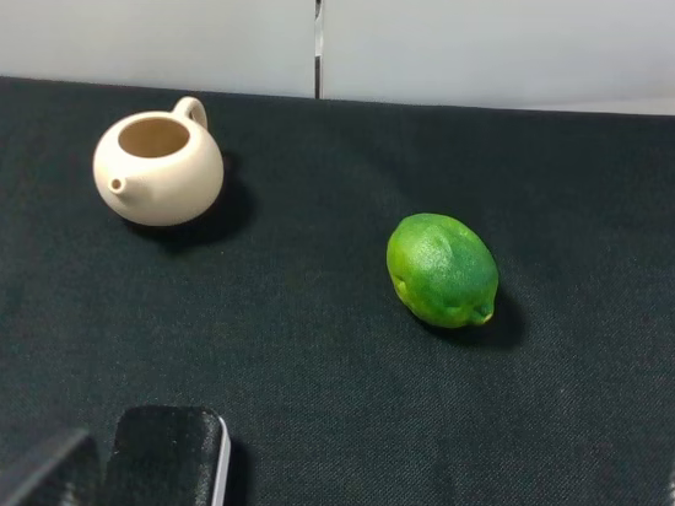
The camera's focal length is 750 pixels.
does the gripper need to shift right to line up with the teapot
no
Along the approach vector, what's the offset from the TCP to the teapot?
0.379 m
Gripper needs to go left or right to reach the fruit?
right
